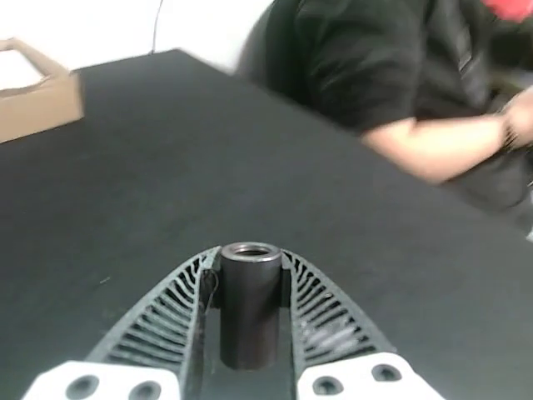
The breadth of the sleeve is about 20 mm.
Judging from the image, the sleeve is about 42 mm long.
